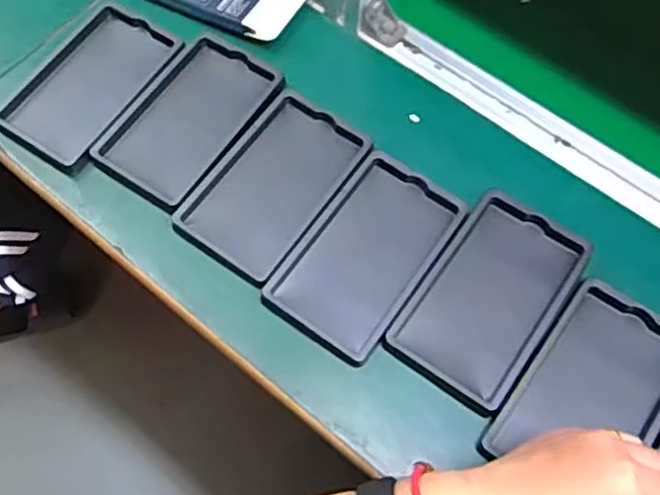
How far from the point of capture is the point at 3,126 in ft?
1.896

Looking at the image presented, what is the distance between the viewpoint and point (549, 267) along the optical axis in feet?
1.851

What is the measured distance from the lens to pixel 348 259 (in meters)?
0.556

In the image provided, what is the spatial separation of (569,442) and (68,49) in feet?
1.709

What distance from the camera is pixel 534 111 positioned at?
2.067 feet

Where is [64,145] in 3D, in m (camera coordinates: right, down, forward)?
(-0.220, -0.084, 0.569)

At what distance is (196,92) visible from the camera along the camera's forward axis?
611mm

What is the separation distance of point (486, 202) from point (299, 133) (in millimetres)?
163

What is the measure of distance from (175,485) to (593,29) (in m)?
0.943

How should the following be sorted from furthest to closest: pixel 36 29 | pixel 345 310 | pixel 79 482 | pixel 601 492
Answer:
1. pixel 79 482
2. pixel 36 29
3. pixel 345 310
4. pixel 601 492

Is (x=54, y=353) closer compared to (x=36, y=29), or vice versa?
(x=36, y=29)

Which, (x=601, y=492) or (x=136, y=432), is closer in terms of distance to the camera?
(x=601, y=492)

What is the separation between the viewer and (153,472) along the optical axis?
1.202 m

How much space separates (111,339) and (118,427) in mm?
154

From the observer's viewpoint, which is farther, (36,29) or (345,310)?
(36,29)

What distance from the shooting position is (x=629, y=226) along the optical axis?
58.5 cm

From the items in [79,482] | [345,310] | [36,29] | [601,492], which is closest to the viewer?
[601,492]

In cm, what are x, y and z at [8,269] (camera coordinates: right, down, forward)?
(-40.8, 2.8, 86.7)

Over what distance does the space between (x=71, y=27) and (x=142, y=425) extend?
0.778 m

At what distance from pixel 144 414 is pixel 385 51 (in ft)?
2.701

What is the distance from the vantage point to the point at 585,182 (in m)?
0.603

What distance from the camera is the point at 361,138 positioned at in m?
0.595

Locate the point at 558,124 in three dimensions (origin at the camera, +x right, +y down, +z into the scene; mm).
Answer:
(197, -106, 627)
